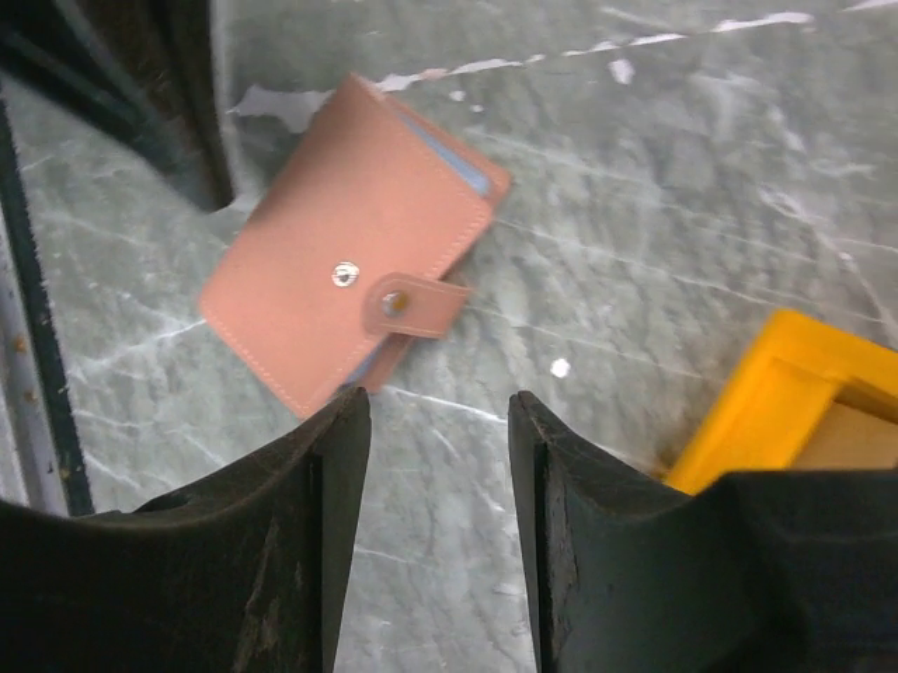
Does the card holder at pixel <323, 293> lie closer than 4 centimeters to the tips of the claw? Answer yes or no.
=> No.
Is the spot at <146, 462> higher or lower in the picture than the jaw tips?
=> Lower.
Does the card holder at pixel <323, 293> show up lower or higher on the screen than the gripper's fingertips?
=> Higher.
